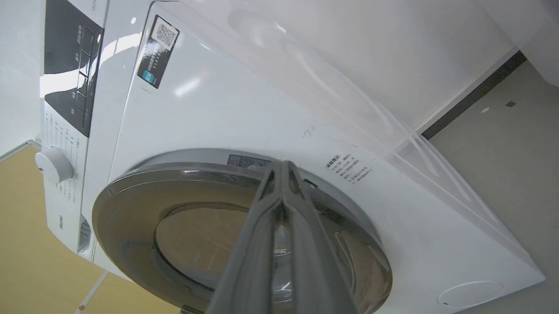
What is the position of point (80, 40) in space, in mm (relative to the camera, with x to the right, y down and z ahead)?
(-216, -125, 223)

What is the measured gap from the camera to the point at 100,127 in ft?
0.915

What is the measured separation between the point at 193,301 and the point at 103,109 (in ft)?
1.483

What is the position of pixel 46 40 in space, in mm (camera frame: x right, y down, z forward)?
(-274, -135, 235)

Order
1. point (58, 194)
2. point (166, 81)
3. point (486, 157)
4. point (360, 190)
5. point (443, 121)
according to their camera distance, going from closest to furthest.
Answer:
point (166, 81) < point (360, 190) < point (58, 194) < point (486, 157) < point (443, 121)

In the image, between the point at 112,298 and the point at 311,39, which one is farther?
the point at 112,298

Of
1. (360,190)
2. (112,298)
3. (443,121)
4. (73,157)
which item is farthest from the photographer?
(112,298)

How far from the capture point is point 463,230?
0.980ft

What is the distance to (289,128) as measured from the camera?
233 mm

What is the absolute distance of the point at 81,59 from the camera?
0.769 ft

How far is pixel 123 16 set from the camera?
199 mm

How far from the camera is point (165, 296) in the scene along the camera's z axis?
473 mm

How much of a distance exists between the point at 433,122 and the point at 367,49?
0.350 m

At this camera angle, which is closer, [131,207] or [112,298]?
[131,207]

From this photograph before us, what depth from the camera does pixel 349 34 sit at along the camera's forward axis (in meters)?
0.616

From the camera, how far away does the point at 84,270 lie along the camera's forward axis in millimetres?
872

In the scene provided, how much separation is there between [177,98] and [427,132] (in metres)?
0.817

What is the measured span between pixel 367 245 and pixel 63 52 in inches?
16.87

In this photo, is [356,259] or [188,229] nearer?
[356,259]

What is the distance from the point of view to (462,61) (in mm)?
621

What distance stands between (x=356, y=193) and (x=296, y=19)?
0.554 metres

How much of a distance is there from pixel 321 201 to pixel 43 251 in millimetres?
1221

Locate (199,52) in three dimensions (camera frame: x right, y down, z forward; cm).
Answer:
(-7.6, -9.9, 20.5)
